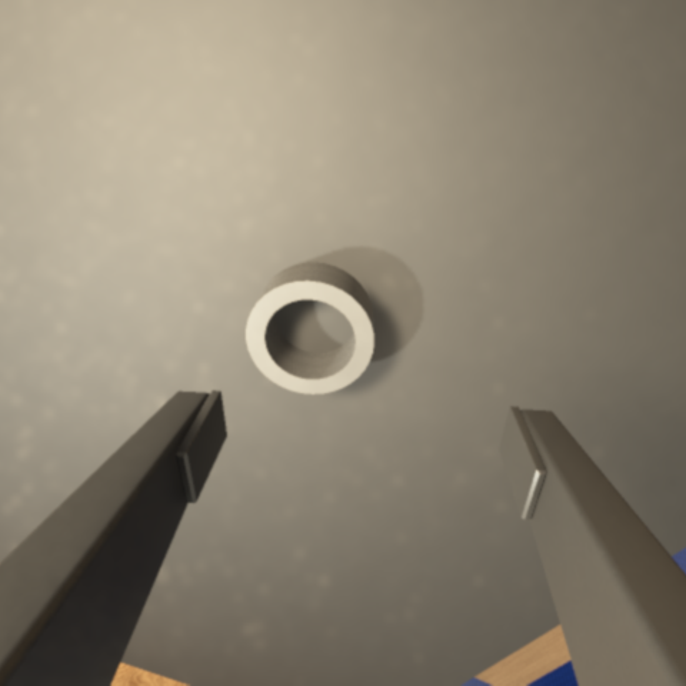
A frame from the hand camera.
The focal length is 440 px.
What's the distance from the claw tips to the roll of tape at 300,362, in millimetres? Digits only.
314

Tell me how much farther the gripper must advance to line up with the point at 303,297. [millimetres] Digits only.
244

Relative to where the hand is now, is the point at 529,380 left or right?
right

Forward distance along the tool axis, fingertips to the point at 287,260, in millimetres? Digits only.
291

